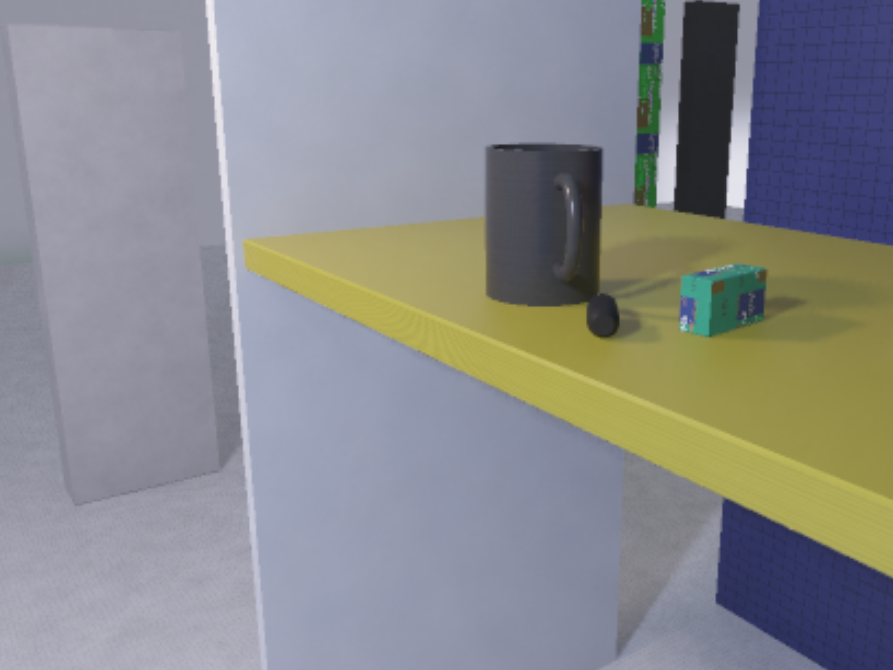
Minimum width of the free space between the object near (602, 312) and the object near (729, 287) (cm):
3.7cm
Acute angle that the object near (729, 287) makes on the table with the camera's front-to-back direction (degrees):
52 deg
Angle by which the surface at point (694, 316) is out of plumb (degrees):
0 deg
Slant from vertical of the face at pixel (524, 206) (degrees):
0 deg
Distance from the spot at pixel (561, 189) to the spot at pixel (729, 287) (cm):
12.9cm
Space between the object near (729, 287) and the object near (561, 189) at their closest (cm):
6.8cm
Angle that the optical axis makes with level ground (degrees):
16 deg
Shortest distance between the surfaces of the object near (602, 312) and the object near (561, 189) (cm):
2.0cm
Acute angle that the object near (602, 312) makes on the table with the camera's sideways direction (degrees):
81 deg
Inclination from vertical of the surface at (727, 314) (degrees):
0 deg
